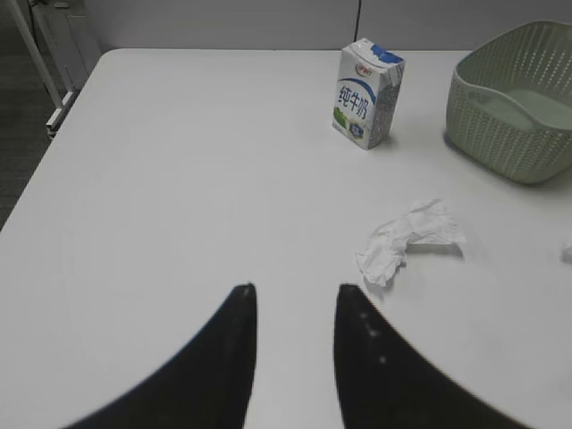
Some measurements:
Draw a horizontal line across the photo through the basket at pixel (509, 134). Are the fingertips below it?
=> yes
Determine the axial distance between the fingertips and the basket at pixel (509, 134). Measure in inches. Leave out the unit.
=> 14
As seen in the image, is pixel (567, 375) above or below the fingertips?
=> below
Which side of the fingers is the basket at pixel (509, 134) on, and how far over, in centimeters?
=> right by 22
